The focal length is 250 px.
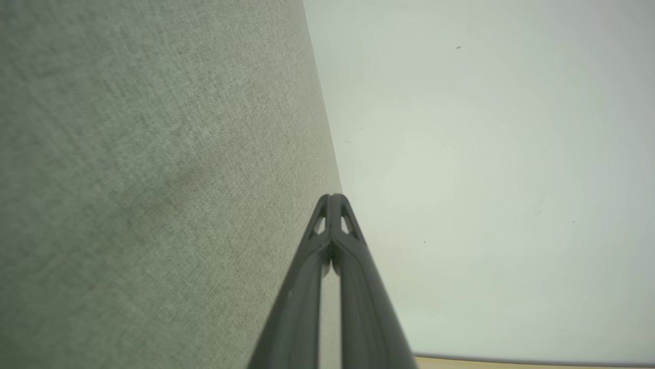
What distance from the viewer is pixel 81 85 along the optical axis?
0.08 m

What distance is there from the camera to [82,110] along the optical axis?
0.265 ft

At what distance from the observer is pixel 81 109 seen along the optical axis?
0.263 ft

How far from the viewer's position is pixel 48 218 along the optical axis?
0.07 m

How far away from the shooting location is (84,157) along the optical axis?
3.17 inches

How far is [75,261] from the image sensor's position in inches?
3.04

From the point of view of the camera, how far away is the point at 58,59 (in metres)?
0.07

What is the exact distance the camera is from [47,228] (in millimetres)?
70

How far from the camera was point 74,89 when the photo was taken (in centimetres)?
7.9
